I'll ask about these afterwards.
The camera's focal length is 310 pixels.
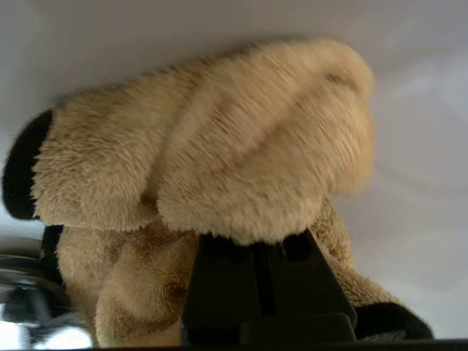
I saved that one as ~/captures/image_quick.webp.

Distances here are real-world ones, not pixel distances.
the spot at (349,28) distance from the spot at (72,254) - 13.8 centimeters
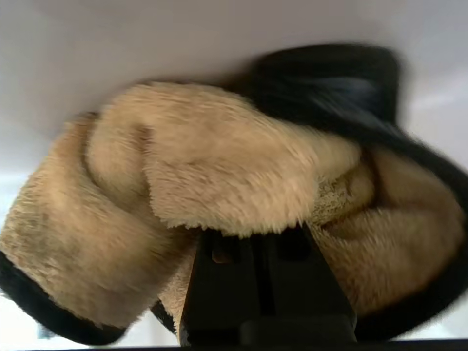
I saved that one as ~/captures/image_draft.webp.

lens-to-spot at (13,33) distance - 9.6 centimeters
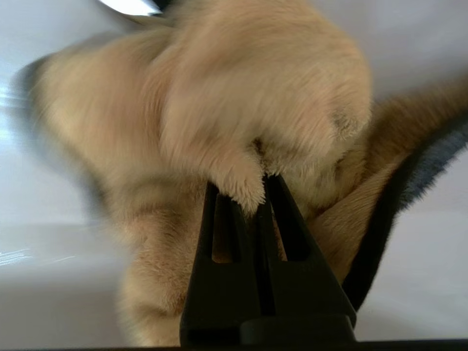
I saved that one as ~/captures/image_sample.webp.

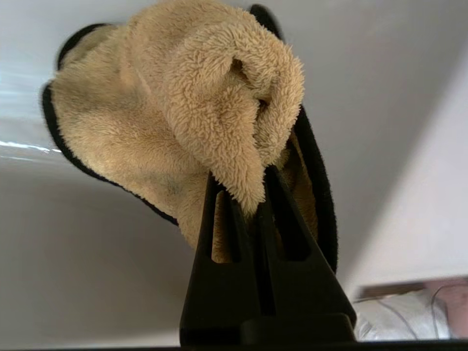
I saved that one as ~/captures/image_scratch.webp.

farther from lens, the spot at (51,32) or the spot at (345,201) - the spot at (345,201)
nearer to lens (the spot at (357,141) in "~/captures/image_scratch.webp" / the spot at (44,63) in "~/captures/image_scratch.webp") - the spot at (44,63) in "~/captures/image_scratch.webp"
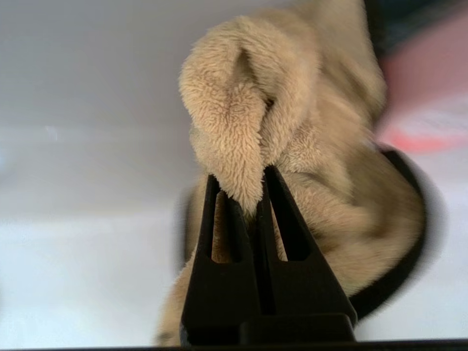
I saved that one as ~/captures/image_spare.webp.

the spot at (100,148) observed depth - 25.9 centimeters
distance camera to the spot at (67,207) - 25.5 centimeters
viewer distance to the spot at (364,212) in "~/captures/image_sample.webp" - 12.8 centimeters
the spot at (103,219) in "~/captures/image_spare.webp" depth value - 25.6 centimeters
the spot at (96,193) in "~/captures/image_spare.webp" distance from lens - 25.8 centimeters
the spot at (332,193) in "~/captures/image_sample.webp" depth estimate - 13.4 centimeters
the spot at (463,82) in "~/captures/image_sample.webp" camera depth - 14.1 centimeters
